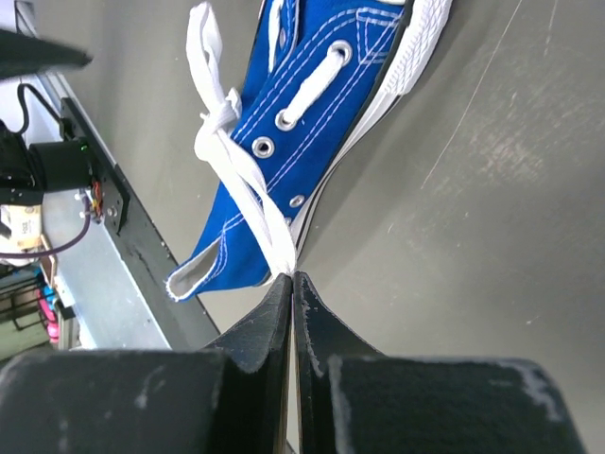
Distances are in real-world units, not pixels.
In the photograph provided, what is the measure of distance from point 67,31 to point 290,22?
439 mm

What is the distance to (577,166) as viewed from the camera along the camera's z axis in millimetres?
139

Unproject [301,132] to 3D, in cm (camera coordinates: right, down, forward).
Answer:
(-0.1, -4.3, 16.2)

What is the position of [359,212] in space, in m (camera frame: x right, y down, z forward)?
(0.033, -0.010, 0.216)

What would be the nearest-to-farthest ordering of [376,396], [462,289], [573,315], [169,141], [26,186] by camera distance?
[376,396]
[573,315]
[462,289]
[169,141]
[26,186]

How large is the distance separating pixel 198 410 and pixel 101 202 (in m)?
0.536

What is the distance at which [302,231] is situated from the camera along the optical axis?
24.2 centimetres

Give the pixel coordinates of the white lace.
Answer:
[232, 165]

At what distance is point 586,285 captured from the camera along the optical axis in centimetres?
14.7

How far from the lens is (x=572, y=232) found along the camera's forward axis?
0.477ft

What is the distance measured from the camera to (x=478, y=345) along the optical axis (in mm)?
185

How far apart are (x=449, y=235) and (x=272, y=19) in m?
0.133

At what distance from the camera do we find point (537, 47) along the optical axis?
13.8 cm

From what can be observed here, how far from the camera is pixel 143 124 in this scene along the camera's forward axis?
0.375m

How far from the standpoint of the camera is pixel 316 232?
245mm

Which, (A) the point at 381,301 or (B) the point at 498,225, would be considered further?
(A) the point at 381,301

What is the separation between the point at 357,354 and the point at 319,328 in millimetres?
17

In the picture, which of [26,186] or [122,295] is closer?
[26,186]
